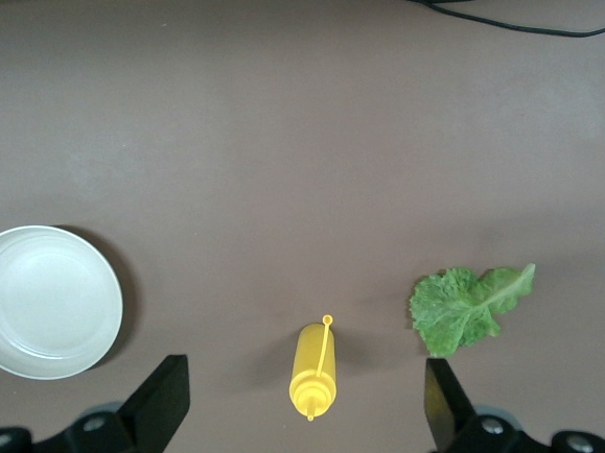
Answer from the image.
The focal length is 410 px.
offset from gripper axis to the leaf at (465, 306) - 0.183 metres to the right / 0.096 metres down
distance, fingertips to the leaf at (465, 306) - 0.411 metres
